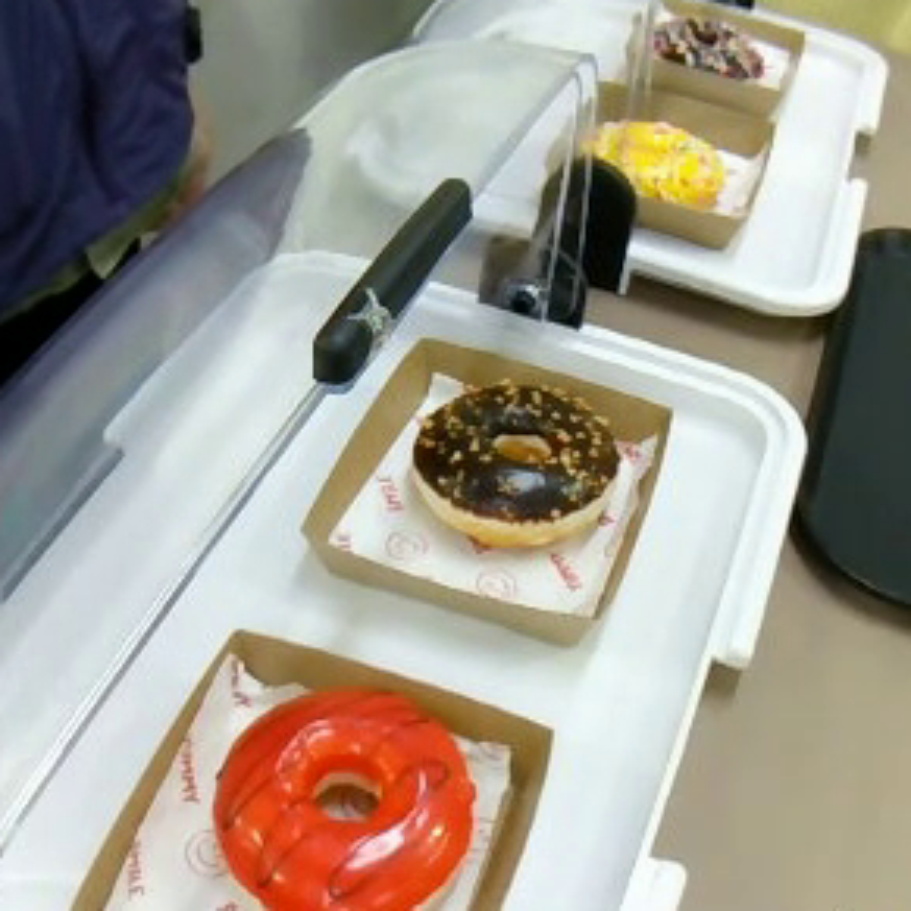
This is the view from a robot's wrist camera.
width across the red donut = 9 centimeters.
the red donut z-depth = 37 centimeters.
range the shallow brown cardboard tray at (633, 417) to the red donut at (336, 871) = 28 centimeters.
